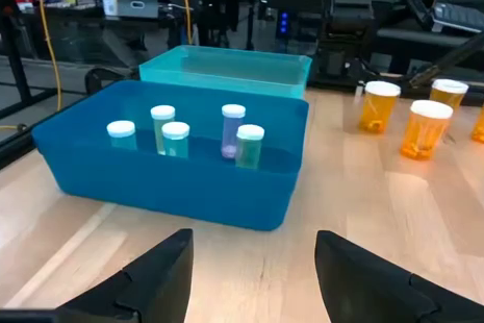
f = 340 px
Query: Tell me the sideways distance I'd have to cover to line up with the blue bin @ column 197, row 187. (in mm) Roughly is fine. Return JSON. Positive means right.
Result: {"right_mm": -35}
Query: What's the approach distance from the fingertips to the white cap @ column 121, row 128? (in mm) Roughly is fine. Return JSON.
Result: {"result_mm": 242}
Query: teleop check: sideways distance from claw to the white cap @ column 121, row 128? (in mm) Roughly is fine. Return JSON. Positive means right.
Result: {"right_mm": -115}
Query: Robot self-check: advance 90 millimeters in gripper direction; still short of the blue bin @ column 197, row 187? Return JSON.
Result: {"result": true}
